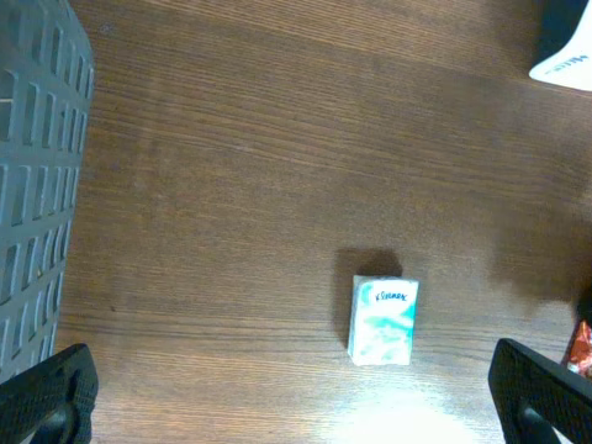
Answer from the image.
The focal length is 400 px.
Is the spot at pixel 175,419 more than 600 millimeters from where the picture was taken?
no

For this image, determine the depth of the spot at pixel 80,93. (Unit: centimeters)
27.6 centimeters

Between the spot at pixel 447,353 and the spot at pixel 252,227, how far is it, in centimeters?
22.6 centimeters

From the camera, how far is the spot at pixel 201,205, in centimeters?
33.8 centimeters

